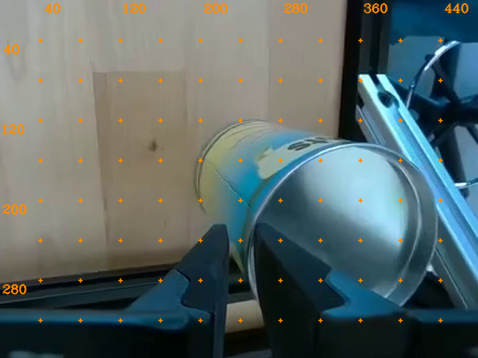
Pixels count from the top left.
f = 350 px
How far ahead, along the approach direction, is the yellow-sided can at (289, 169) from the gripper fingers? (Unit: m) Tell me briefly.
Approx. 0.012 m.
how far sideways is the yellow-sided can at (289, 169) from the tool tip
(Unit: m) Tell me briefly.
Just about 0.018 m right.
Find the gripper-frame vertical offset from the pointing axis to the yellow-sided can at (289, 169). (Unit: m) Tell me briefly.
That's 0.019 m up, gripper frame.
